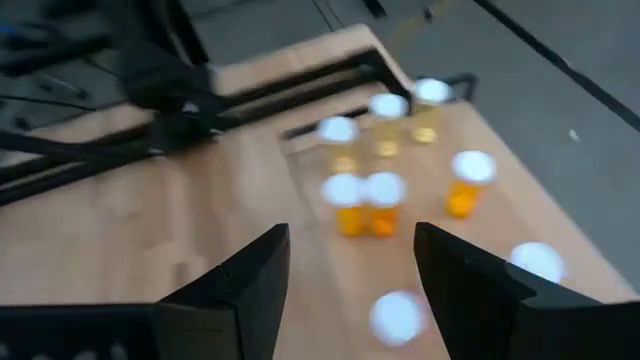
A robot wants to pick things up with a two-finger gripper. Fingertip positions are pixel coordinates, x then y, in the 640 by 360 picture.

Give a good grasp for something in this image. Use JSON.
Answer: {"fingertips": [[363, 178], [371, 245]]}

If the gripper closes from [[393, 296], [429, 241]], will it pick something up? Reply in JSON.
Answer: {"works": false, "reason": "finger_hits_object"}

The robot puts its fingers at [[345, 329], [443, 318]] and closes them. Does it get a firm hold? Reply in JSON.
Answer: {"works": true}

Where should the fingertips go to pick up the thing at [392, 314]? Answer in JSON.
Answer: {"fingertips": [[358, 311], [433, 339]]}

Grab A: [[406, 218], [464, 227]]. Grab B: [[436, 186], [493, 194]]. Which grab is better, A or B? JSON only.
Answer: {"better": "B", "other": "misses"}

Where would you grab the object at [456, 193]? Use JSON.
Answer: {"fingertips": [[435, 177], [496, 200]]}

